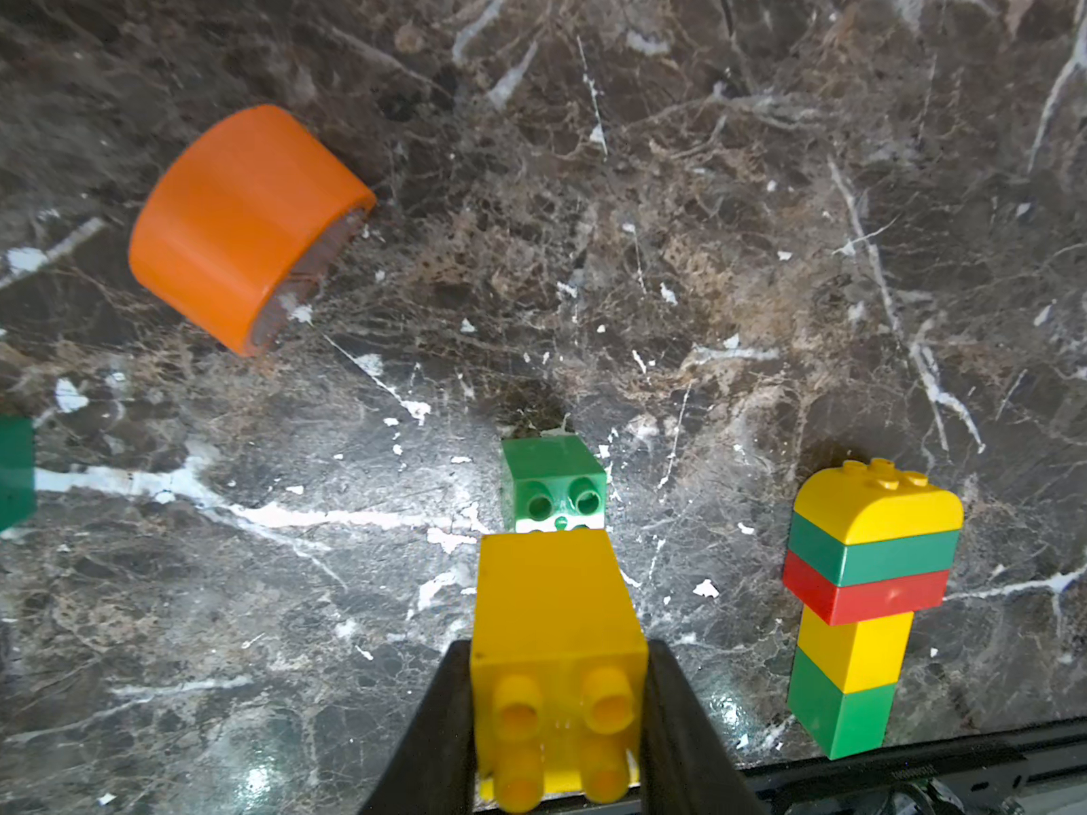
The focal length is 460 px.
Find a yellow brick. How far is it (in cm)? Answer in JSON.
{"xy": [560, 649], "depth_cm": 8.0}
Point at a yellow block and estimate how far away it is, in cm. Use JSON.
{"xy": [854, 652], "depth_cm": 21.1}
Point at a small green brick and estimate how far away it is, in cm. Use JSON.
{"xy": [556, 482], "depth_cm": 14.8}
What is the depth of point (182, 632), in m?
0.172
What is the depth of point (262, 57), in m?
0.135
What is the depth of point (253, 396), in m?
0.157
